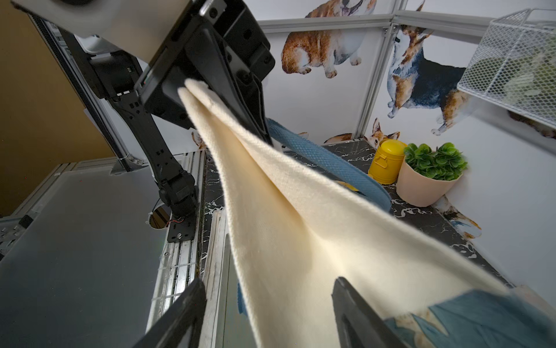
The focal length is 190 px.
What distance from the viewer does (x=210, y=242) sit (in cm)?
51.4

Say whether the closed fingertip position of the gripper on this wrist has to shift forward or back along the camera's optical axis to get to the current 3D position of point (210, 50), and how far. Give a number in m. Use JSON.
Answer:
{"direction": "forward", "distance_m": 0.027}

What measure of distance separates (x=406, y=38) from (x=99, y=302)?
110.9cm

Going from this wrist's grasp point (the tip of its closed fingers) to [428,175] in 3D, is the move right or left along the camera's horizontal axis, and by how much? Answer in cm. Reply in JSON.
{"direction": "right", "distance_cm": 42.9}

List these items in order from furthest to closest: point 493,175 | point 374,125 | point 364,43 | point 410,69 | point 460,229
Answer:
1. point 374,125
2. point 364,43
3. point 410,69
4. point 460,229
5. point 493,175

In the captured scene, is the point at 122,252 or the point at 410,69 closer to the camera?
the point at 122,252

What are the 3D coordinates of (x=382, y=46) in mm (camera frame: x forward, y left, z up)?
(707, -410, 442)

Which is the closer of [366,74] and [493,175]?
[493,175]

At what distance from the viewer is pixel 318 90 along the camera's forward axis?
775mm

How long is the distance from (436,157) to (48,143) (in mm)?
1352

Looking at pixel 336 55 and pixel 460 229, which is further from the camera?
pixel 336 55

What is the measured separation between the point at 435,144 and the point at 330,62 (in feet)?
1.415

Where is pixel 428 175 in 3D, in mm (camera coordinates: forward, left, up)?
(526, -430, 3)

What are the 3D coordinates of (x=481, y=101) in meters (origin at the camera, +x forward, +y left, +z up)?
(0.473, -0.516, 0.169)

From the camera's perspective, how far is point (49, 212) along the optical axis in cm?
63.0

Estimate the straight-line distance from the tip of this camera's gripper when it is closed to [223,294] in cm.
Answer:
35.5

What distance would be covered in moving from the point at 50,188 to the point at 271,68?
979mm

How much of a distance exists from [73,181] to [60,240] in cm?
27.3

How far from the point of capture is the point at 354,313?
0.236 feet

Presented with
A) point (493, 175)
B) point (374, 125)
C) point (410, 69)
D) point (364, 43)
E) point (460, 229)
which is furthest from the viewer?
point (374, 125)

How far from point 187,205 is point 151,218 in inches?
5.51

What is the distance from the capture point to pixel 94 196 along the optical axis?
676mm

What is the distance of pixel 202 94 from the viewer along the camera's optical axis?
0.098 m

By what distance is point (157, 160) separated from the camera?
46.1 centimetres

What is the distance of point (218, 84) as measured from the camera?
4.77 inches

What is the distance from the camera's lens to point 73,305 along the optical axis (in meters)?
0.434

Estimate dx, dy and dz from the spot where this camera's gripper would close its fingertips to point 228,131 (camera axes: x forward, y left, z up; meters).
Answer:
(0.003, 0.022, 0.072)
